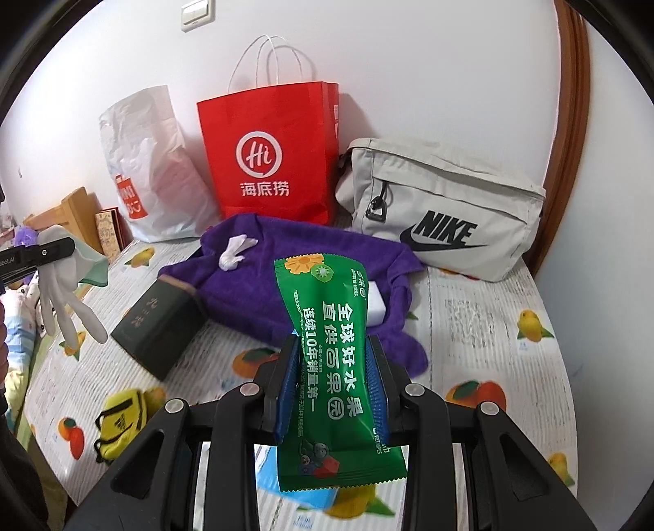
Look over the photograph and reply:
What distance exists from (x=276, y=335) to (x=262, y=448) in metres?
0.139

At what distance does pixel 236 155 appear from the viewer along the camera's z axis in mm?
379

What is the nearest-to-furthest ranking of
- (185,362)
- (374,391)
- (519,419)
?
(374,391)
(519,419)
(185,362)

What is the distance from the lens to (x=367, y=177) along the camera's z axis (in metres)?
0.371

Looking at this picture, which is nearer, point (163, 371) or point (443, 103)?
point (163, 371)

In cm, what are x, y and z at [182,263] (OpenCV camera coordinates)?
(-23.9, -2.3, 34.9)

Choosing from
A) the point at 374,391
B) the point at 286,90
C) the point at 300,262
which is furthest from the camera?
the point at 286,90

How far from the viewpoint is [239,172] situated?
15.83 inches

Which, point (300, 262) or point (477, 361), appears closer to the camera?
point (300, 262)

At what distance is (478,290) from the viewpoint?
14.14 inches

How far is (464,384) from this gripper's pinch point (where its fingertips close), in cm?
20.9

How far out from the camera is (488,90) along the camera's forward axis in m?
0.315

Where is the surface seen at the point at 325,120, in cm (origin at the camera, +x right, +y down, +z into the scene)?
(-1.0, -24.5, 33.7)

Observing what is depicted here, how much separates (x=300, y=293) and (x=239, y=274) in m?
0.288

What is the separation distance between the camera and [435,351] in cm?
28.0

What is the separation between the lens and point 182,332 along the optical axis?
0.895 ft

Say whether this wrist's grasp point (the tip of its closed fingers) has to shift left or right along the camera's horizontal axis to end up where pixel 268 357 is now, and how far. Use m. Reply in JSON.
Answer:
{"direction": "left", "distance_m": 0.077}

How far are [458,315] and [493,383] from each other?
112mm

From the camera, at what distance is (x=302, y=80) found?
372 mm

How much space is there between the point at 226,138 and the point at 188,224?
0.189 meters

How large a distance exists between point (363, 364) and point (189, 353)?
269 mm

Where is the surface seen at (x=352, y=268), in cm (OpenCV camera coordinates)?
(1.1, -0.5, 14.1)

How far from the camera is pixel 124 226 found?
0.667m

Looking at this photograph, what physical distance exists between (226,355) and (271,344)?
5.9 cm

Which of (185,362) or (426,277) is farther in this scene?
(426,277)

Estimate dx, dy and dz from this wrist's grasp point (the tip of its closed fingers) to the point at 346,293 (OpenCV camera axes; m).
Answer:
(0.006, -0.028, 0.001)

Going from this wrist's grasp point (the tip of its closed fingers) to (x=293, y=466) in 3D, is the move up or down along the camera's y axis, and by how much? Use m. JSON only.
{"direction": "down", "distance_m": 0.036}
